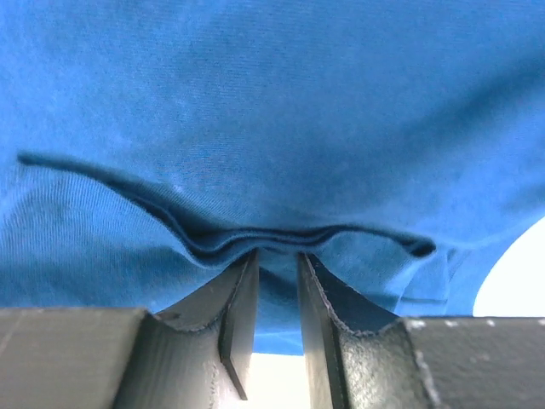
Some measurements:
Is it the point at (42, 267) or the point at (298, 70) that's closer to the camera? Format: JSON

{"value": "point at (298, 70)"}

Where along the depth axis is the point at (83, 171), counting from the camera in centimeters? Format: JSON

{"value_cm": 11.4}

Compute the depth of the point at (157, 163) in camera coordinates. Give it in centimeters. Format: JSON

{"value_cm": 11.2}

